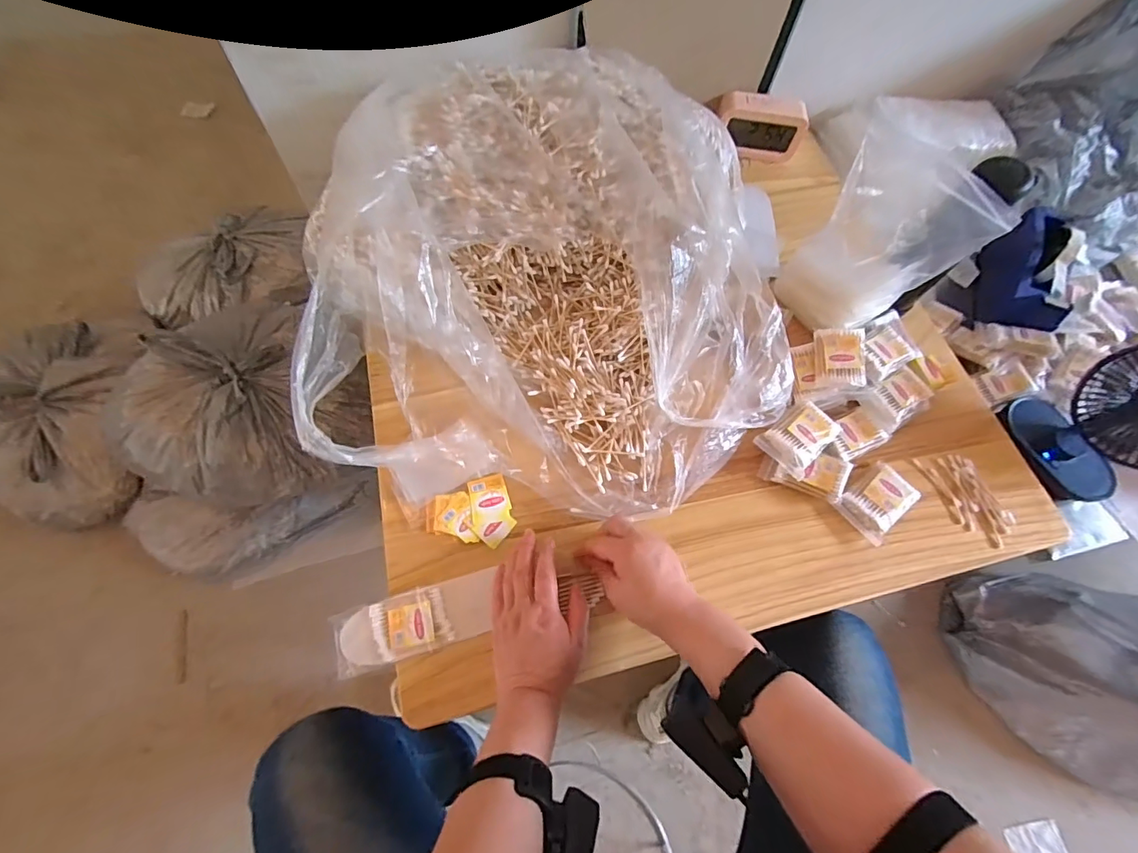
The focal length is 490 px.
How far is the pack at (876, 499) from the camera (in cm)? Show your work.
Edges: (898, 472), (852, 525)
True size: about 8.2 cm
Size in pixels = sqrt((898 - 852)^2 + (525 - 472)^2) = 70 px
Depth = focal length * true size / size in pixels = 490 * 8.2 / 70 = 57.4 cm
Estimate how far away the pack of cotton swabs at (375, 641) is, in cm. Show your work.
Edges: (335, 650), (446, 614)
True size: about 11.7 cm
Size in pixels = sqrt((446 - 335)^2 + (650 - 614)^2) = 117 px
Depth = focal length * true size / size in pixels = 490 * 11.7 / 117 = 49.0 cm
